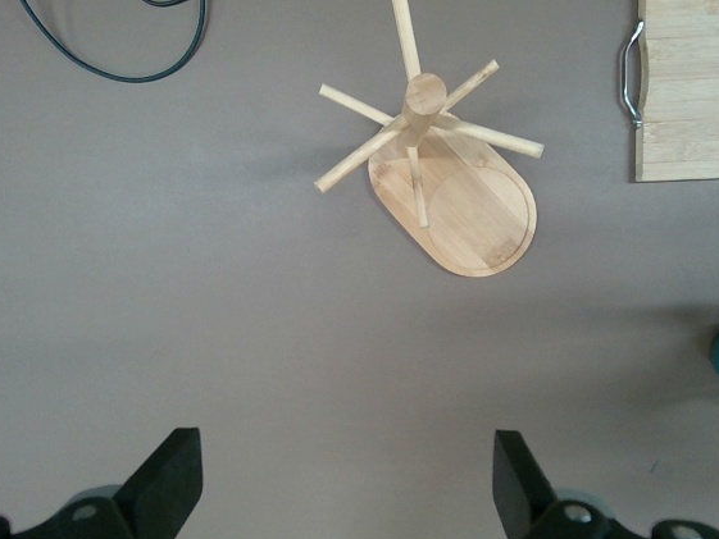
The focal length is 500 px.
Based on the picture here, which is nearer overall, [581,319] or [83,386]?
[581,319]

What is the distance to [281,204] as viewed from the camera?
1.936ft

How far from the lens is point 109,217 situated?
60.1cm

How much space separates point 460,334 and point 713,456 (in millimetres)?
360

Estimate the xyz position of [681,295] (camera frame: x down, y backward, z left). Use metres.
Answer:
(0.031, -0.581, -0.389)

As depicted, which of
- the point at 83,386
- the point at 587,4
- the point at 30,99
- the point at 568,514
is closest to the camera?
the point at 568,514

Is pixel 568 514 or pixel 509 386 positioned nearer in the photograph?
pixel 568 514

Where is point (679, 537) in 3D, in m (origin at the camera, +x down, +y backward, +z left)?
(0.052, -0.092, -0.062)

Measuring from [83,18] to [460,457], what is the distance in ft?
2.250

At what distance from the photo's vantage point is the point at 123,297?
0.613m

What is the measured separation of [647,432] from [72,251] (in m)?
0.743

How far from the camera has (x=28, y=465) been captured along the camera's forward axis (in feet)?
2.122

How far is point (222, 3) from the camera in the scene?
1.851 feet

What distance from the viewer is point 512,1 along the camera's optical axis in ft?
1.800

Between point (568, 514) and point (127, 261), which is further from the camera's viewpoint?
point (127, 261)

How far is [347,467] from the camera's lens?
2.063 feet

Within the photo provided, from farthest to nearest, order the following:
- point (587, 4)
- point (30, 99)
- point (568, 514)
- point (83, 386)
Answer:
1. point (83, 386)
2. point (30, 99)
3. point (587, 4)
4. point (568, 514)

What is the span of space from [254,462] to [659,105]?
0.643 m

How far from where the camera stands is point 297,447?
24.74 inches

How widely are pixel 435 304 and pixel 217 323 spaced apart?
0.873ft

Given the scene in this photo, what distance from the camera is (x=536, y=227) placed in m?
0.579

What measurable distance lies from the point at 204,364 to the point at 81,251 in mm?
200

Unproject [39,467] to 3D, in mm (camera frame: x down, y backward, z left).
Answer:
(255, -647, 411)
